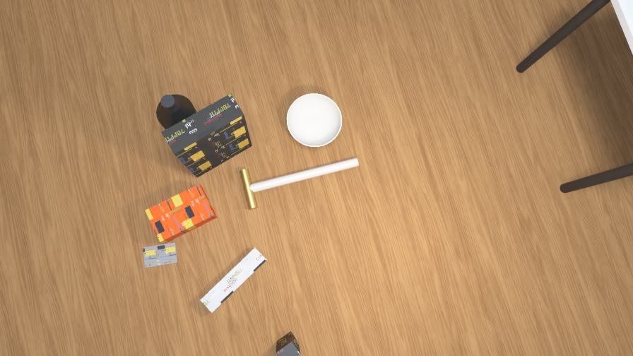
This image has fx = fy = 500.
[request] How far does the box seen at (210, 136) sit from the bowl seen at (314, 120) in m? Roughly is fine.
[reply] 0.4m.
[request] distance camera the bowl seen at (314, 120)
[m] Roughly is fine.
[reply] 1.4m.
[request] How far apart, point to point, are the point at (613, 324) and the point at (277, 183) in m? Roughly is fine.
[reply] 1.0m.
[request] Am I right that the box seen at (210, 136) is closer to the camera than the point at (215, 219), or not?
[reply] Yes.
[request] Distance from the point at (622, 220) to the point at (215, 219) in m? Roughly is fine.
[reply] 1.2m.
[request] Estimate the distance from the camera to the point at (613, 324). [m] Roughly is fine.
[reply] 1.4m.
